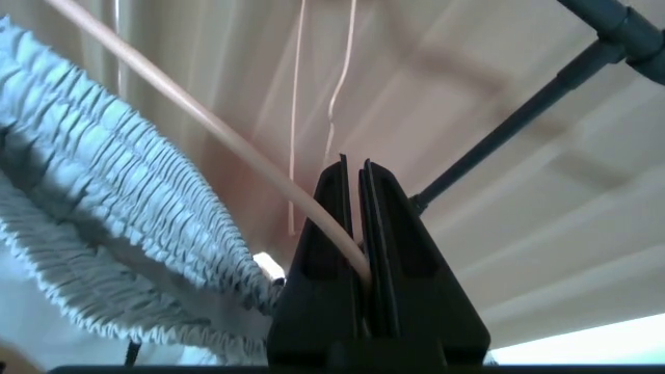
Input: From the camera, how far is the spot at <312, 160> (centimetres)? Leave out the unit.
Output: 81.1
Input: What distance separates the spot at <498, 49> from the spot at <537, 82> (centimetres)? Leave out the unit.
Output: 9.7
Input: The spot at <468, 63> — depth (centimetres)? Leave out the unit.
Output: 55.6
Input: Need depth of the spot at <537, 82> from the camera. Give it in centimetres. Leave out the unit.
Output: 55.7
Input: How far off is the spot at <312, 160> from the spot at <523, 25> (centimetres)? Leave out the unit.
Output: 49.0
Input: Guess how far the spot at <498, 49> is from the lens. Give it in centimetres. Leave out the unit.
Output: 52.7
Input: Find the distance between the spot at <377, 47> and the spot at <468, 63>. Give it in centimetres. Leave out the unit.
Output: 15.2
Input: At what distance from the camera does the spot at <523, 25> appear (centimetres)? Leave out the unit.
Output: 49.4
